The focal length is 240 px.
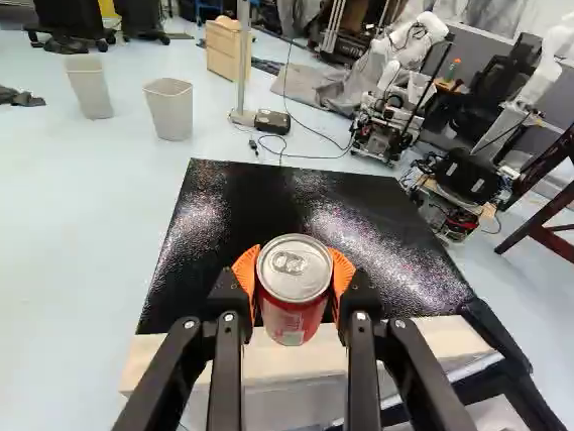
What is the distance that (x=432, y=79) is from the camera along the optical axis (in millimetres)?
1714

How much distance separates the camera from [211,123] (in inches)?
90.68

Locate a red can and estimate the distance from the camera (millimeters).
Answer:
(293,308), 148 millimeters

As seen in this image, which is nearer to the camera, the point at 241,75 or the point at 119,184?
the point at 119,184

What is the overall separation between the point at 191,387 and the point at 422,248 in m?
0.411

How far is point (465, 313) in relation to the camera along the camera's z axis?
32.8 centimetres

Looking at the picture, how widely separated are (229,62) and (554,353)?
389.3cm

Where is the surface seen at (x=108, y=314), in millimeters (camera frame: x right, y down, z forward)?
(-718, 399, 990)

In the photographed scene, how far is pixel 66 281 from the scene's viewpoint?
1.055 m

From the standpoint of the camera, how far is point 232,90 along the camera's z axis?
118.76 inches

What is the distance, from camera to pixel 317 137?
8.095 ft

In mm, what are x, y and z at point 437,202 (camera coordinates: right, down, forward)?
(1007, -87, 1570)

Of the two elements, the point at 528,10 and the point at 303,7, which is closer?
the point at 528,10

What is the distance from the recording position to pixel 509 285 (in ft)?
4.925

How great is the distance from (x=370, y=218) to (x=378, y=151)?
1.986 meters

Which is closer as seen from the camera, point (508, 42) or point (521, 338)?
point (521, 338)

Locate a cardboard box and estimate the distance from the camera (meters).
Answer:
(227, 49), 2.943 meters

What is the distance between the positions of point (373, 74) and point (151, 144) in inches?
85.54

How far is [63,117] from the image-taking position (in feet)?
6.428
